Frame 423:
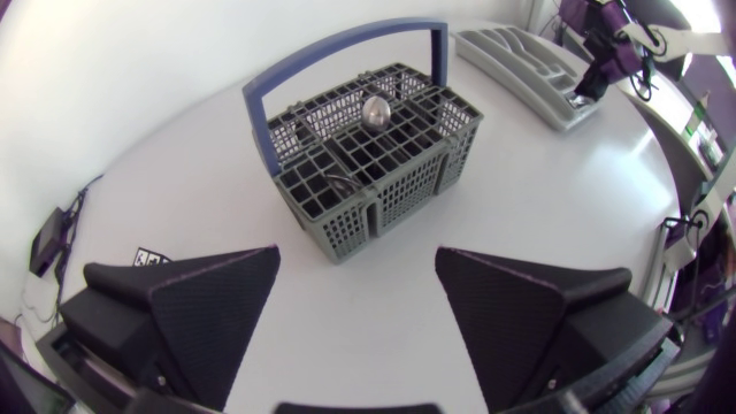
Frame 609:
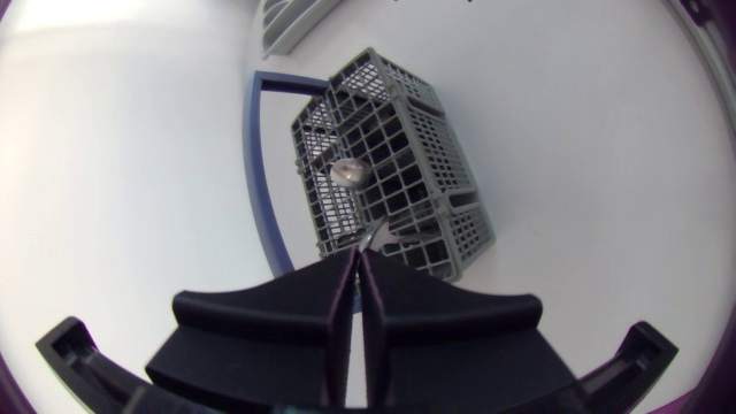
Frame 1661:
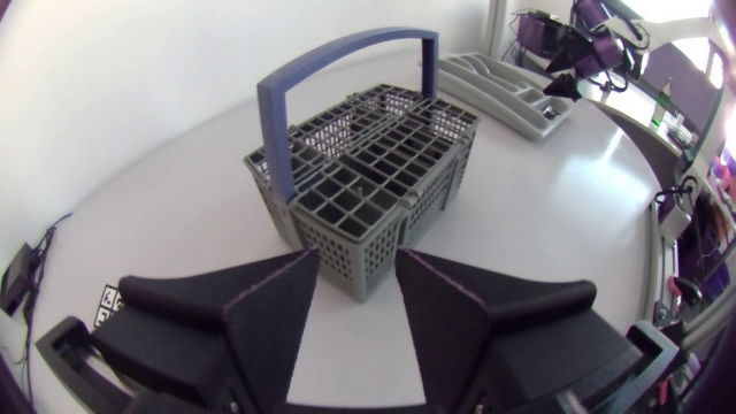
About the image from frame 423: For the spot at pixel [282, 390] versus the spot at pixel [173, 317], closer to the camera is the spot at pixel [173, 317].
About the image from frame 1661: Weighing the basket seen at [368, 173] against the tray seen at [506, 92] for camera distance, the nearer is the basket.
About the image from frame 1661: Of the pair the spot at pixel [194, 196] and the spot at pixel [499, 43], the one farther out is the spot at pixel [499, 43].
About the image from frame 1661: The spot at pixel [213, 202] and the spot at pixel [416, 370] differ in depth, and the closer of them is the spot at pixel [416, 370].
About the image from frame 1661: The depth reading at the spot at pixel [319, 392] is eighteen centimetres.
